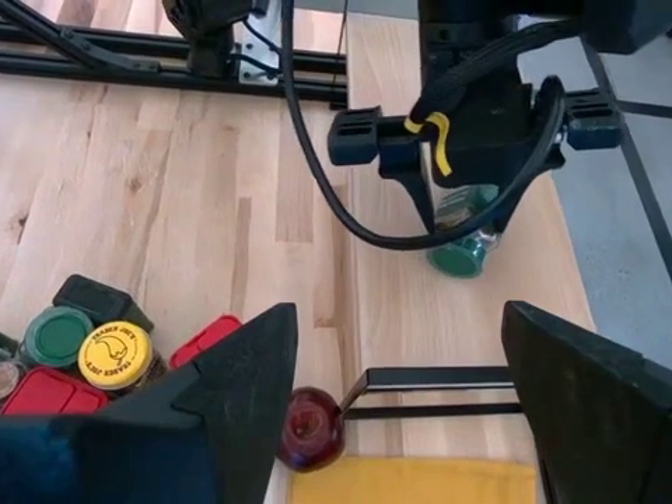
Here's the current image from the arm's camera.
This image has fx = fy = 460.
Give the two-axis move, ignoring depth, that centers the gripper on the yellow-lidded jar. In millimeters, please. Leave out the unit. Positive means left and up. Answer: +188, -139
